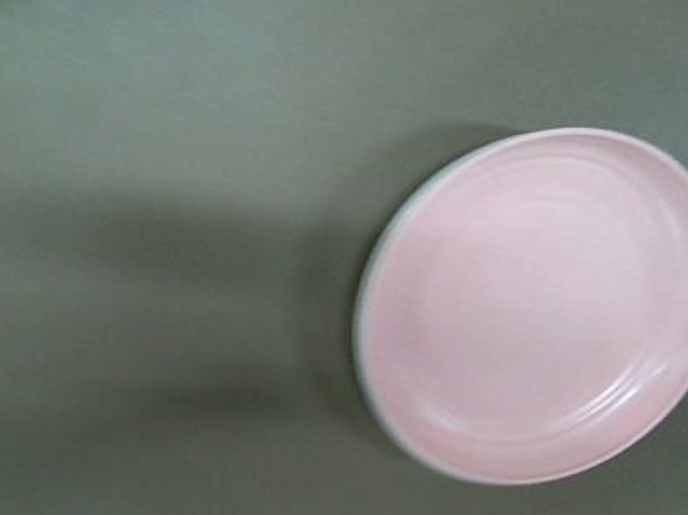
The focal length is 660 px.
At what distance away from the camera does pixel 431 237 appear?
0.354 m

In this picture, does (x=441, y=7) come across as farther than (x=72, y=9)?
Yes

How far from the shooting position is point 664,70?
0.378m

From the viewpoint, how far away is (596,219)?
0.376 m

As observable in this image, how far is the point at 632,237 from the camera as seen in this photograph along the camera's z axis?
1.251 feet

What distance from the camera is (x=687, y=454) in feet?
1.427

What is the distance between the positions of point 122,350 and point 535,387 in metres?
0.235

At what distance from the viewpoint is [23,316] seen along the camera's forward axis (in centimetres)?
32.3

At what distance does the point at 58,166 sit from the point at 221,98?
0.282 feet

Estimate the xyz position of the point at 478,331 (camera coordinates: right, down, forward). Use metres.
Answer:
(0.074, 0.042, 0.375)

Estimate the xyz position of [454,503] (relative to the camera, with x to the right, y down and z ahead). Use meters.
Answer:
(0.068, 0.152, 0.405)

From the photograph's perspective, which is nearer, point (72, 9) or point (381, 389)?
point (72, 9)

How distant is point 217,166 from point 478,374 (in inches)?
7.31

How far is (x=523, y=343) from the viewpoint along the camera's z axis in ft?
1.258

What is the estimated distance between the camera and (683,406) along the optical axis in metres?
0.425

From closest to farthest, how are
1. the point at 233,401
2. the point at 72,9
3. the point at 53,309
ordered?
1. the point at 72,9
2. the point at 53,309
3. the point at 233,401

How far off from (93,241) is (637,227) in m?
0.289

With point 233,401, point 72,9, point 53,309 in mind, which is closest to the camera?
point 72,9

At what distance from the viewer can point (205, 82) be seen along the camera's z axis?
0.323 metres

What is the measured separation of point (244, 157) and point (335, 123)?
0.049m

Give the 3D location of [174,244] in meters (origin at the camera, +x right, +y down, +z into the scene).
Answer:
(-0.087, -0.007, 0.335)

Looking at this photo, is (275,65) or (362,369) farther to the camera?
(362,369)

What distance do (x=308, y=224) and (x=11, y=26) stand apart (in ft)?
0.553
